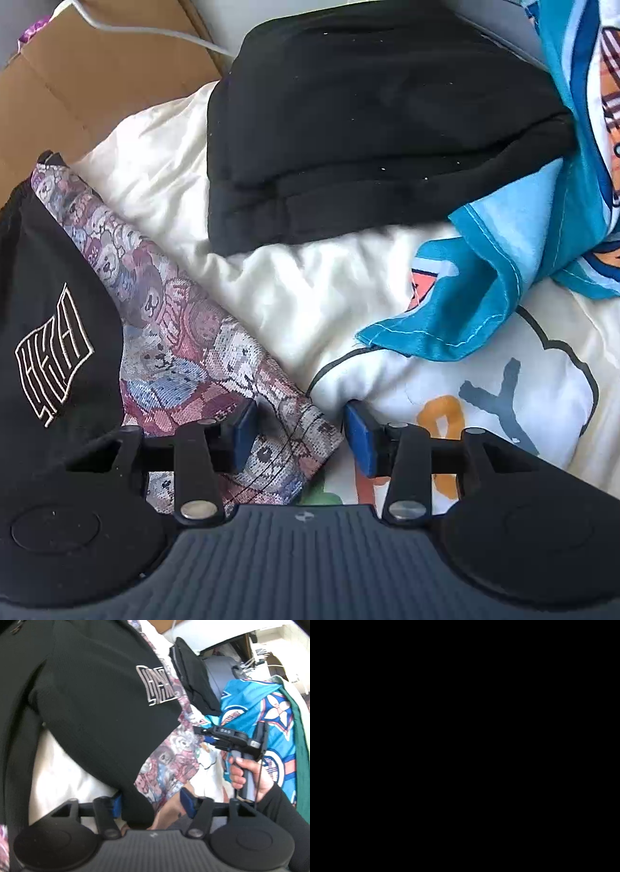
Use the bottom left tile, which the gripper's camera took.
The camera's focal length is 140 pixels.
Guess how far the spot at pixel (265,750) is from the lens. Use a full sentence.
The spot at pixel (265,750) sits 23.5 cm from the camera.
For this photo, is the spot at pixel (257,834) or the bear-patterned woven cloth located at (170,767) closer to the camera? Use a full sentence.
From the camera's viewpoint, the closer of the spot at pixel (257,834) and the bear-patterned woven cloth located at (170,767) is the spot at pixel (257,834).
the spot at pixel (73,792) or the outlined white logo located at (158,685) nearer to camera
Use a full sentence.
In the depth comparison of the spot at pixel (73,792) and the outlined white logo located at (158,685), the closer one is the spot at pixel (73,792).
